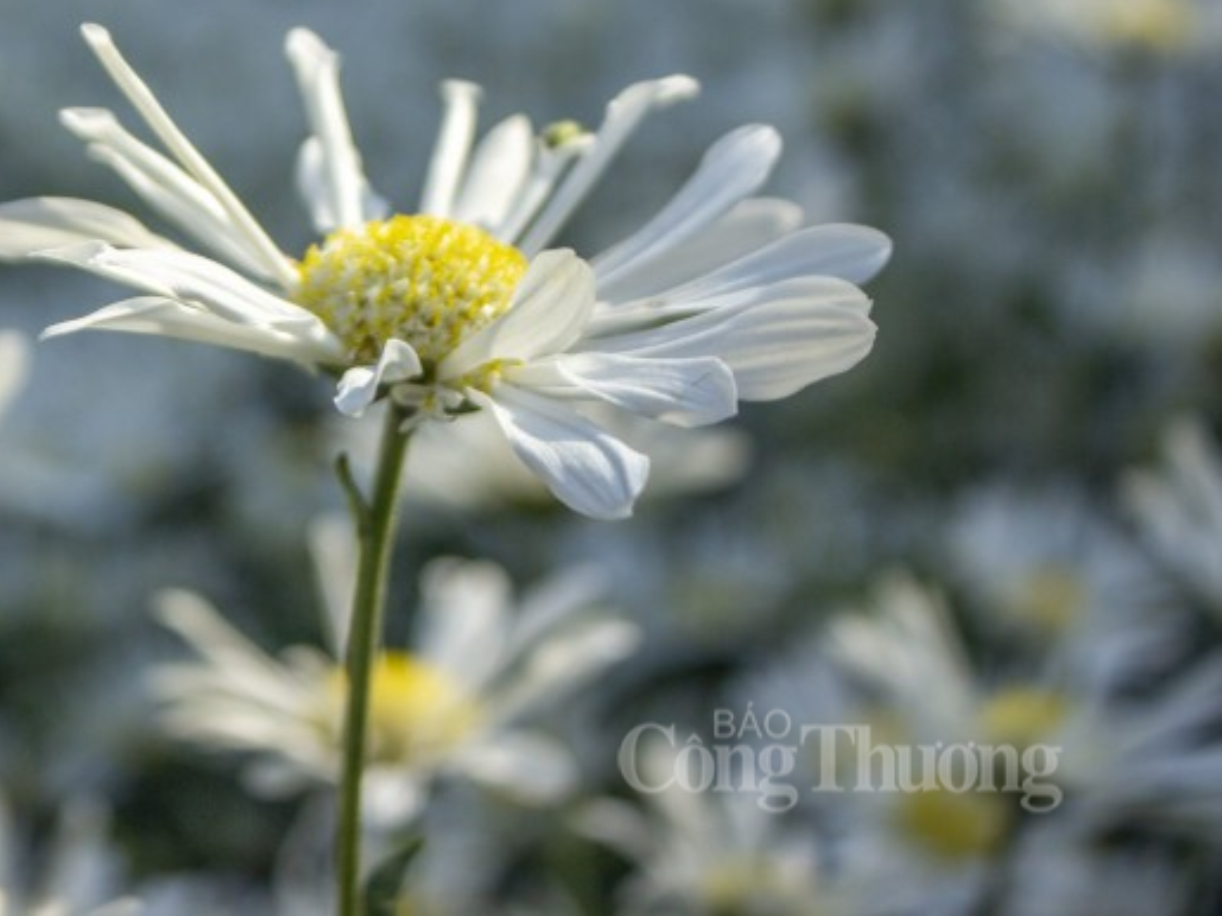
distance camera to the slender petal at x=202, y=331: 7.1in.
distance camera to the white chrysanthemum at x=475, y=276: 7.9in.
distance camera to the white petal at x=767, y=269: 7.2in.
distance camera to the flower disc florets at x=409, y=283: 7.7in.
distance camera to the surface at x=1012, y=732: 9.9in.
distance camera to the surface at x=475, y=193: 8.4in.
